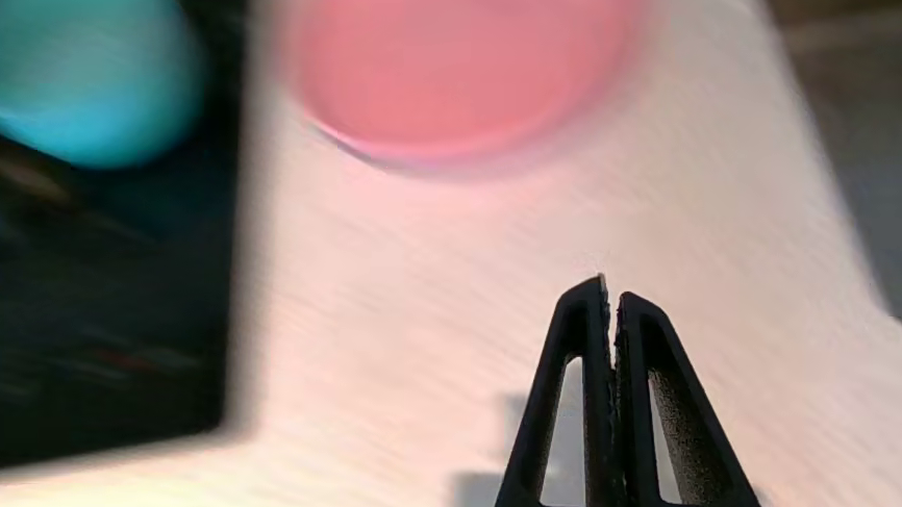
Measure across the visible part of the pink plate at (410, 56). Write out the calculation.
Actual span ≈ 18.1 cm
Endpoints: (292, 56), (628, 56)
Span in pixels = 628 − 292 = 336 px
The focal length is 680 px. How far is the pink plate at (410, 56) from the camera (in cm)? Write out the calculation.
Depth = focal length × actual span / span in pixels = 680 × 18.1 / 336 = 36.6 cm
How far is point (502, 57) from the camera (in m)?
0.384
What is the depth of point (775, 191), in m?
0.325
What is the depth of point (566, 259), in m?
0.321
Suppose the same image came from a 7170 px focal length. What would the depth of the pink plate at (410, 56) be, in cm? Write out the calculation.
Depth = focal length × actual span / span in pixels = 7170 × 18.1 / 336 = 386.2 cm
